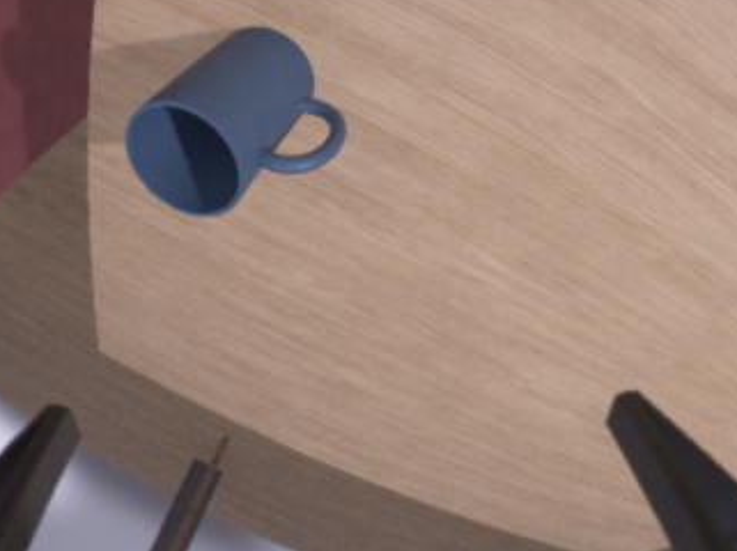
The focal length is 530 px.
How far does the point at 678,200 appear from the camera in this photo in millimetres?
309

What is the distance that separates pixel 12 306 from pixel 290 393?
7.995ft

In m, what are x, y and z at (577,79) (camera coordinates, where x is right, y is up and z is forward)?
(0.123, 0.113, 0.275)

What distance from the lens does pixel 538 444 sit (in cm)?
56.3

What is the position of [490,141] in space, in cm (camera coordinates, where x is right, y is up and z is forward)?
(7.8, 8.5, 32.1)

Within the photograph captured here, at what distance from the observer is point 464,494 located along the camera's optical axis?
0.712 m

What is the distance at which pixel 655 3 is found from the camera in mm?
229

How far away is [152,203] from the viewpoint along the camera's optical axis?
44.6 cm

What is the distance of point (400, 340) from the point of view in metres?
0.490

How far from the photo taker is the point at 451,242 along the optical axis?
389 mm

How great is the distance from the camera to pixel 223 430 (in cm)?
250.5

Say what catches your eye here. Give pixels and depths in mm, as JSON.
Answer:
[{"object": "mug", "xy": [242, 109], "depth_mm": 250}]

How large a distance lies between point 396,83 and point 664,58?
16.4cm
